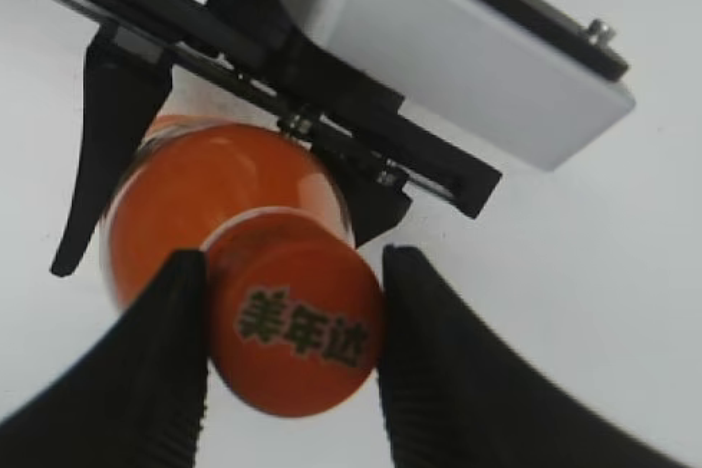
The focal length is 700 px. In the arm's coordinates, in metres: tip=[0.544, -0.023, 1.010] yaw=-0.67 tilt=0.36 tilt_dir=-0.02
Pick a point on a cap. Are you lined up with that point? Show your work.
Cap: at (299, 335)
Spot straight below the gripper: (297, 305)
Offset right in the image ≈ -0.003 m
Offset up in the image ≈ 0.001 m
Image right, in the arm's axes = (cos(yaw), sin(yaw)) = (cos(-0.67), sin(-0.67)) = (0.784, -0.621)
Image up, in the arm's axes = (-sin(yaw), cos(yaw)) = (0.621, 0.784)
Move = offset right · image right + offset up · image up = -0.003 · (0.784, -0.621) + 0.001 · (0.621, 0.784) = (-0.002, 0.003) m
Goal = tip + move = (0.544, -0.023) + (-0.002, 0.003) = (0.542, -0.020) m
Distance to move = √((-0.002)² + 0.003²) = 0.004 m
Lined up (within 0.02 m)? 0.004 < 0.02, so yes
